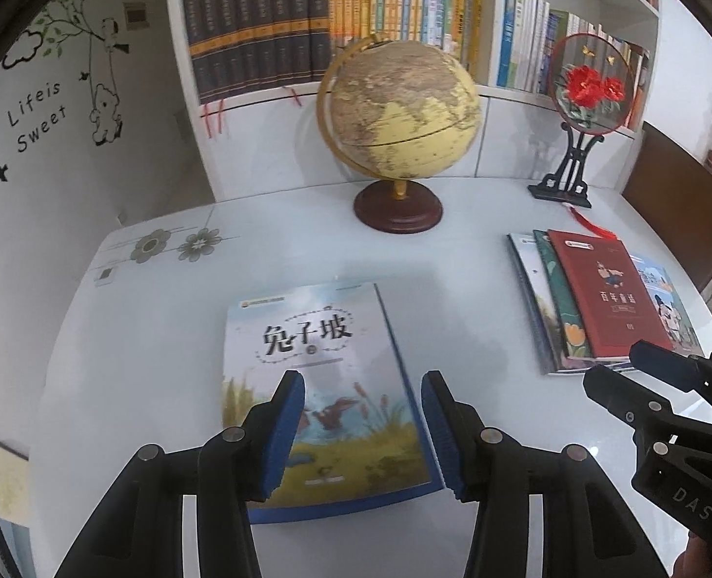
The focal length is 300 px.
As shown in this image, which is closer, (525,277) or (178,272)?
(525,277)

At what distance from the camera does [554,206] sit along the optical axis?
1.561 ft

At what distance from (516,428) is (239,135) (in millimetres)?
543

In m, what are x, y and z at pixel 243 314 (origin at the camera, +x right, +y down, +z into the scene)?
(-0.122, 0.026, 0.308)

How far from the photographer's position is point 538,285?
0.333 metres

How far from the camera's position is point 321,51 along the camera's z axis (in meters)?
0.347

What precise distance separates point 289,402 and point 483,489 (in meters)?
0.068

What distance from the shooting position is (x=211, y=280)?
1.216ft

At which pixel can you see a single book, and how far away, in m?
(325, 395), 0.249 m

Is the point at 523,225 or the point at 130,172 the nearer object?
the point at 523,225

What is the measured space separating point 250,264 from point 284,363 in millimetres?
172

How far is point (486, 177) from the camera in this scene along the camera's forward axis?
0.540 m

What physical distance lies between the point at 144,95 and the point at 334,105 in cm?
232.5

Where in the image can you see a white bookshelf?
(490, 29)

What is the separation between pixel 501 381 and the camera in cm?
26.3

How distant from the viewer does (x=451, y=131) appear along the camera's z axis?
0.906ft

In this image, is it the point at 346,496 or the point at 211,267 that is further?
the point at 211,267

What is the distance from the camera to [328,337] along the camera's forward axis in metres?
0.288

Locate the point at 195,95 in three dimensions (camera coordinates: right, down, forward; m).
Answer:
(-0.252, -0.306, 0.347)
